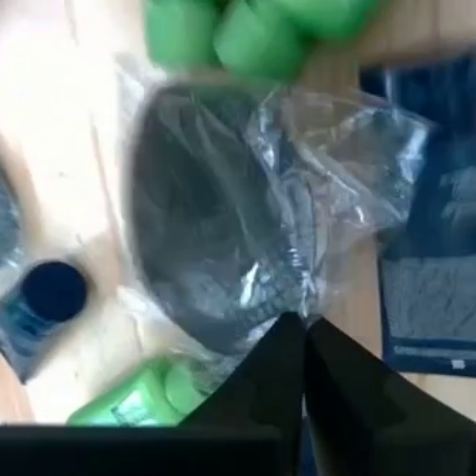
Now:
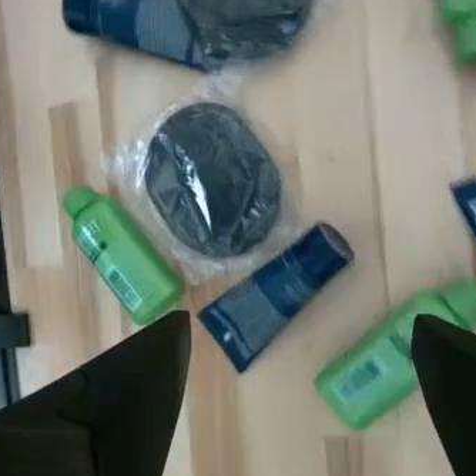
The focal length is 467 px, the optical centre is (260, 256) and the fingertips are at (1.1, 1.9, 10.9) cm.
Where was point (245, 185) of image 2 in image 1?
out of view
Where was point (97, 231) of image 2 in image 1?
out of view
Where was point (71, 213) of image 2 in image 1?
out of view
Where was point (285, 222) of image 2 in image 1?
[23, 241]
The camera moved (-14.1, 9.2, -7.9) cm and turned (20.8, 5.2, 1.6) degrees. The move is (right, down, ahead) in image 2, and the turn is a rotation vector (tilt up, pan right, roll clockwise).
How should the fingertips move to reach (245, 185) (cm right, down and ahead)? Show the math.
Match in image 1: out of view, so can't triangulate
Estimated depth ≈ 27.4 cm
Right of the camera = (x − centre x) × depth ÷ focal length = (245 − 260) × 27.4 ÷ 467 = -0.9 cm
Down from the camera = (y − centre y) × depth ÷ focal length = (185 − 256) × 27.4 ÷ 467 = -4.2 cm
Offset = (right, down, depth) − fingertips = (-0.9, -4.2, 27.4) − (1.1, 1.9, 10.9) = (-2.0, -6.1, 16.5) cm
Is that point where the fingertips would close? no
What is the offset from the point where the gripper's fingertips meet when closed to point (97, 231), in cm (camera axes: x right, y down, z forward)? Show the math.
Match in image 1: out of view, so can't triangulate
Estimated depth ≈ 29.0 cm
Right of the camera = (x − centre x) × depth ÷ focal length = (97 − 260) × 29.0 ÷ 467 = -10.1 cm
Down from the camera = (y − centre y) × depth ÷ focal length = (231 − 256) × 29.0 ÷ 467 = -1.6 cm
Offset = (right, down, depth) − fingertips = (-10.1, -1.6, 29.0) − (1.1, 1.9, 10.9) = (-11.2, -3.5, 18.1) cm
Is that point where the fingertips would close? no
